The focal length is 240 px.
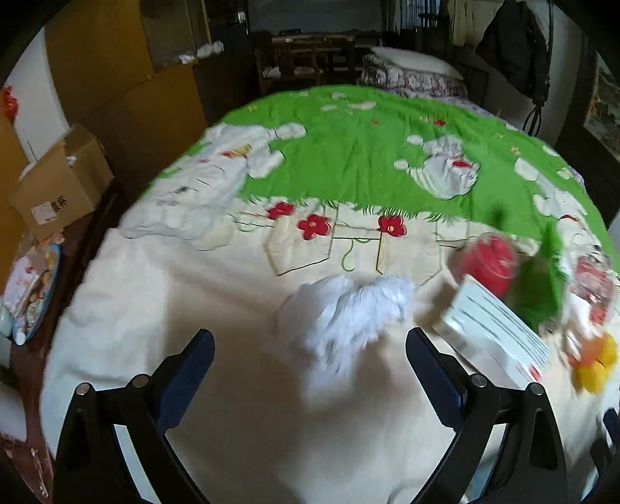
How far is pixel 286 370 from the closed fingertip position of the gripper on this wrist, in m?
0.038

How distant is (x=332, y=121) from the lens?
334 mm

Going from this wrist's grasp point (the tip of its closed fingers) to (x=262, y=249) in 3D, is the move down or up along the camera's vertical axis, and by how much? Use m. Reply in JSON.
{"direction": "up", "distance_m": 0.046}

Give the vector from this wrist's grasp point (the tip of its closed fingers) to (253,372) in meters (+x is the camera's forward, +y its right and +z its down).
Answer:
(0.009, -0.037, 0.036)

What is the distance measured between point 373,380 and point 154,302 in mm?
180

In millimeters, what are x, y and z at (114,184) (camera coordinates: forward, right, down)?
(595, -698, -280)

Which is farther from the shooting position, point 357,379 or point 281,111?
point 281,111

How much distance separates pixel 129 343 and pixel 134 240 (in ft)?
0.364

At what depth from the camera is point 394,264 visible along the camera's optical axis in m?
0.177

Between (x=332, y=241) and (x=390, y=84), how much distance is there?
1645 millimetres

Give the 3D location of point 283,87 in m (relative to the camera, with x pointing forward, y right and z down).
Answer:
(1.304, -0.191, -1.207)

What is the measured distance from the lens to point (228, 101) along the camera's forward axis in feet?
2.835

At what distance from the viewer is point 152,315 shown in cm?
16.3

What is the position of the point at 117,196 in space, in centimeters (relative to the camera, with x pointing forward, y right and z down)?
(61.2, -69.1, -23.7)

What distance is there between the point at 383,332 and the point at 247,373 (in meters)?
0.092

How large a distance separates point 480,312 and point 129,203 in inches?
40.54

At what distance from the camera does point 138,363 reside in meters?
0.139

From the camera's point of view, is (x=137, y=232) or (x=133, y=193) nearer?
(x=137, y=232)

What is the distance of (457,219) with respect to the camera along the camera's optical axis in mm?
199

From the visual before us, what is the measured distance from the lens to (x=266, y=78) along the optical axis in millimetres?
1241

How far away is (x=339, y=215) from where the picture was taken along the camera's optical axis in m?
0.209

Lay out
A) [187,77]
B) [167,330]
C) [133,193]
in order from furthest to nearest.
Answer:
[133,193]
[187,77]
[167,330]

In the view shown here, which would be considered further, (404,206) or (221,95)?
(221,95)

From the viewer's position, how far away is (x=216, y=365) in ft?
0.466

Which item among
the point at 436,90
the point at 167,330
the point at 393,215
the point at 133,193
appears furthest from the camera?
the point at 436,90

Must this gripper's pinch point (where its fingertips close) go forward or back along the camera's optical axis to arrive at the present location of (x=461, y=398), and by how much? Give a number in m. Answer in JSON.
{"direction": "back", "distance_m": 0.072}

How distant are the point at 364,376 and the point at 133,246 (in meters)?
0.247
